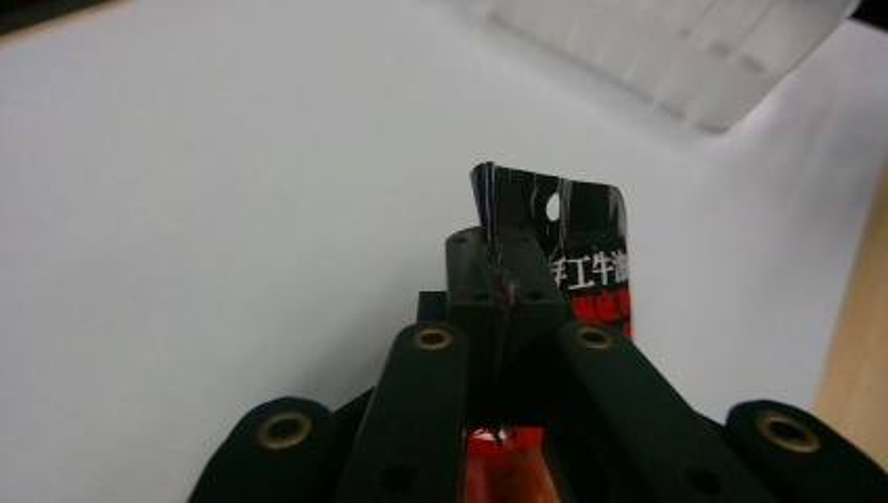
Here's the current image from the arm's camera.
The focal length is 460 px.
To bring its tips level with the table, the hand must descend 10.2 centimeters.
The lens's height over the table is 19.8 centimeters.
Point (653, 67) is 2.7 centimeters above the table.
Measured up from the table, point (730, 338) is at 0.0 centimeters.
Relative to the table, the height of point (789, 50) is 6.6 centimeters.
